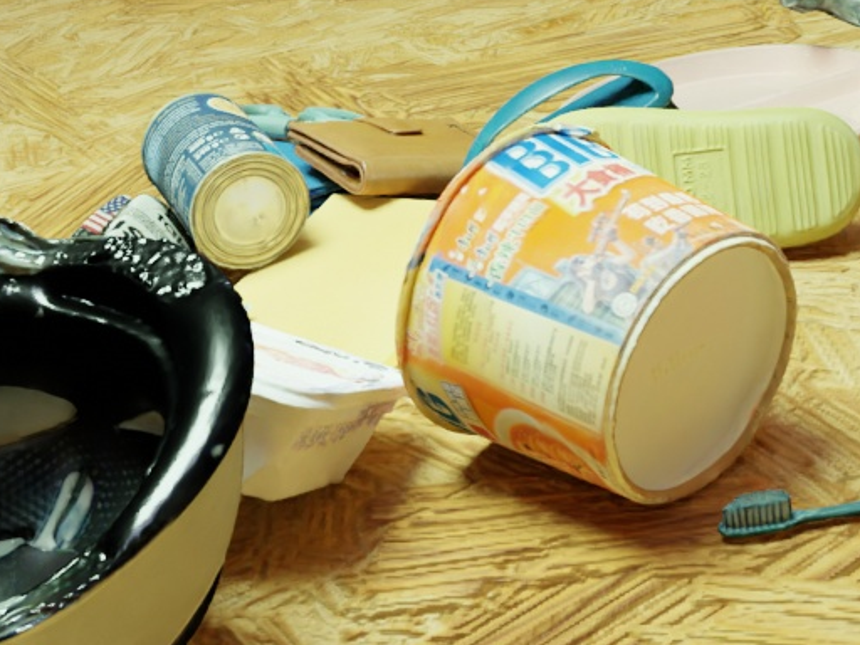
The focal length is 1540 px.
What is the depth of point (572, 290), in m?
0.607
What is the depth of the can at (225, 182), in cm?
93.6
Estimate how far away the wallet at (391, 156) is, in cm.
100.7
